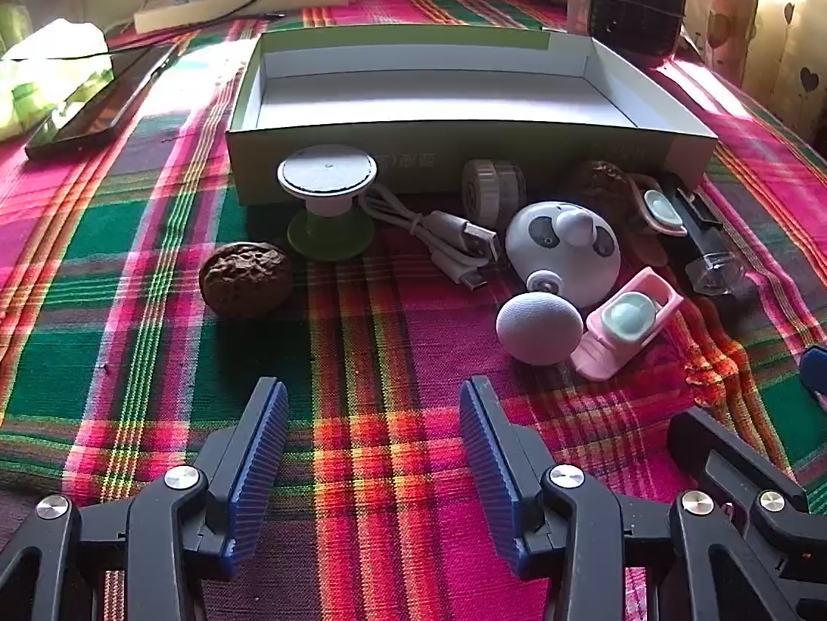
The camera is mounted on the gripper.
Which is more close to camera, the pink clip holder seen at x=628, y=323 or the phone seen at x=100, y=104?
The pink clip holder

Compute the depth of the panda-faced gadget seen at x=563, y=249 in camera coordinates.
Roughly 14.7 cm

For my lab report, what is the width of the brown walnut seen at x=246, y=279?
Roughly 3.0 cm

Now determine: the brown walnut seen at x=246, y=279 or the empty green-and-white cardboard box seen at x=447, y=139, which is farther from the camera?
The empty green-and-white cardboard box

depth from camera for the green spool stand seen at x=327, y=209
Roughly 15.6 cm

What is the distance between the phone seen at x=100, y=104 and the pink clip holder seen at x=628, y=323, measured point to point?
Roughly 35.0 cm

